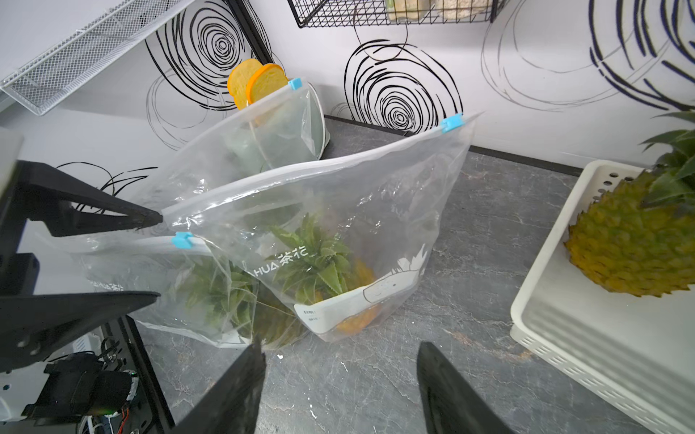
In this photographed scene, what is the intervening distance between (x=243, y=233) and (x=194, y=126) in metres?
0.620

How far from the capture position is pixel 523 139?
462 mm

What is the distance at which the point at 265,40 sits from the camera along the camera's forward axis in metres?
0.713

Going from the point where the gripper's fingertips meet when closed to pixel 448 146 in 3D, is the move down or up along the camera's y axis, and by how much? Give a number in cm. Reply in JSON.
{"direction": "up", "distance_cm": 9.9}

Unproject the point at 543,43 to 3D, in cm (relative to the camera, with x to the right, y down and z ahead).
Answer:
(29.3, -23.1, 34.9)

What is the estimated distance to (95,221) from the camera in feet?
0.663

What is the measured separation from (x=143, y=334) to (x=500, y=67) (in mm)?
863

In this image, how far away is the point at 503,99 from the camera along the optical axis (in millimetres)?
435

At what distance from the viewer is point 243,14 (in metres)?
0.656

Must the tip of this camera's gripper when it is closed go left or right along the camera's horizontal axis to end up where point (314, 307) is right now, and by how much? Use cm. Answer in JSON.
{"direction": "left", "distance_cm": 2.8}

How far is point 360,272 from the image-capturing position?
0.244 metres

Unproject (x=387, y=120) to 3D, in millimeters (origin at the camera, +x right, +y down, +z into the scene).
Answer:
(127, -237, 650)

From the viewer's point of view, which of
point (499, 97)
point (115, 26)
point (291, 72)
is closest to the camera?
point (499, 97)

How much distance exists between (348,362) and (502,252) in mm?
292

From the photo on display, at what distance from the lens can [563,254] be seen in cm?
35.3

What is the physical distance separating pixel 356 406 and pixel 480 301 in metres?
0.229

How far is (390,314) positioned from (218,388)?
357 mm

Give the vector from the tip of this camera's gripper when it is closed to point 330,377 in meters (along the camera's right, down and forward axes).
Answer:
(-0.016, 0.182, 0.278)

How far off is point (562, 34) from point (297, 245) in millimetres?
441

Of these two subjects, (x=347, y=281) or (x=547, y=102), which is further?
(x=547, y=102)

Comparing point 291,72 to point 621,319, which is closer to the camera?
point 621,319

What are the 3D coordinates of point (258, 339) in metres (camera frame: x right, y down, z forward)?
(-0.116, 0.162, 0.341)

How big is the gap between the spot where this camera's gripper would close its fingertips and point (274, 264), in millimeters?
143

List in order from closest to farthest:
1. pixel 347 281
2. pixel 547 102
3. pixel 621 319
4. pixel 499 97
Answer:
pixel 347 281, pixel 621 319, pixel 547 102, pixel 499 97

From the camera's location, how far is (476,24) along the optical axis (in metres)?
0.380

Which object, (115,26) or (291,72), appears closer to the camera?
(115,26)

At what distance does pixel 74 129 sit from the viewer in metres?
0.517
